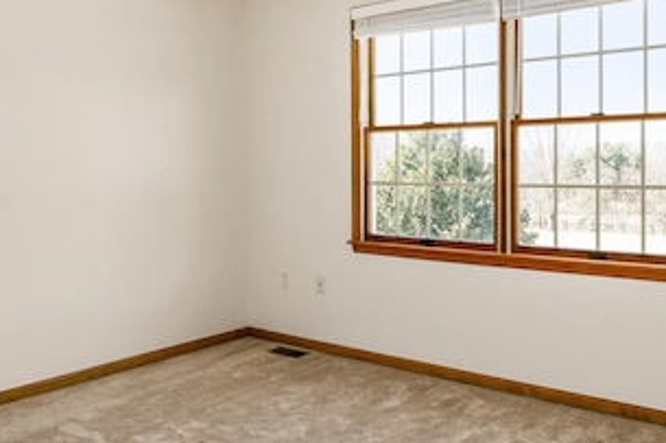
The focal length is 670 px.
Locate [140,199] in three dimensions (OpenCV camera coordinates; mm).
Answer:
(-1200, -154, 4458)

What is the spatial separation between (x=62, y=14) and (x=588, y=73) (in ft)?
9.81

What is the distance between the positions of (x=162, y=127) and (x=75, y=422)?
188 centimetres

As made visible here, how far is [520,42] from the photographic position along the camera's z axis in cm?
363

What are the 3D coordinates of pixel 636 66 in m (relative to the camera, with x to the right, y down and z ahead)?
(1.55, -0.79, 3.21)

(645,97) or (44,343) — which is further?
(44,343)

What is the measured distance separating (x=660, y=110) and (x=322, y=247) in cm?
237

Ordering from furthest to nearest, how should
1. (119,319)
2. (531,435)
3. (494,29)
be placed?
(119,319) > (494,29) > (531,435)

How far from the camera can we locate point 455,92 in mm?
3987

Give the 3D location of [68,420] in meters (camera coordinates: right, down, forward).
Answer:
(-1.28, 0.97, 3.60)

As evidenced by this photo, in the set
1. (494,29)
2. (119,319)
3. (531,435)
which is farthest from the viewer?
(119,319)

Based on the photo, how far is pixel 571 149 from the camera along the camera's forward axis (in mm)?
3484

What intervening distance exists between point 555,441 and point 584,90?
1.77 metres

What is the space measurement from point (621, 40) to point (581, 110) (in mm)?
409

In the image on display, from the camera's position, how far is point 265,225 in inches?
197

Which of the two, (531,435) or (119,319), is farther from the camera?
(119,319)

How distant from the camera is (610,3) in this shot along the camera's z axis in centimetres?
318

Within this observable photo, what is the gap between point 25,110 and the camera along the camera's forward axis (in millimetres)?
3881

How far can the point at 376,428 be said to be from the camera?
10.8 ft

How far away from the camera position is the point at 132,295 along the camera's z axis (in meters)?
4.45

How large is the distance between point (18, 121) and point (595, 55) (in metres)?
3.14

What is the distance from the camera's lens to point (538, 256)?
358 centimetres

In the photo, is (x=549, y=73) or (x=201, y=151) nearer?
(x=549, y=73)
